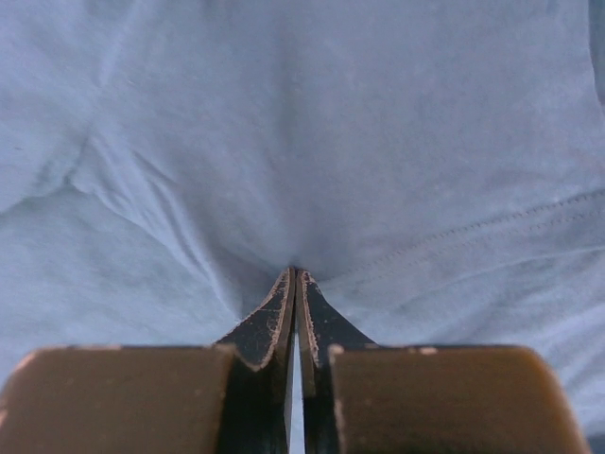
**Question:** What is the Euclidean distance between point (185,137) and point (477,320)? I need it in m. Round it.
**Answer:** ~0.15 m.

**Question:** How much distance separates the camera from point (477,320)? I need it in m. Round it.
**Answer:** ~0.16 m.

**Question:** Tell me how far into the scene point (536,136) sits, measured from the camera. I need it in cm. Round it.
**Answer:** ~14 cm.

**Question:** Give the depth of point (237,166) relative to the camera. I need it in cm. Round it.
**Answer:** ~15 cm.

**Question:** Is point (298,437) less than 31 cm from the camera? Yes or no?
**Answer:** Yes.

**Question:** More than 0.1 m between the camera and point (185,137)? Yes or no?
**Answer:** Yes.

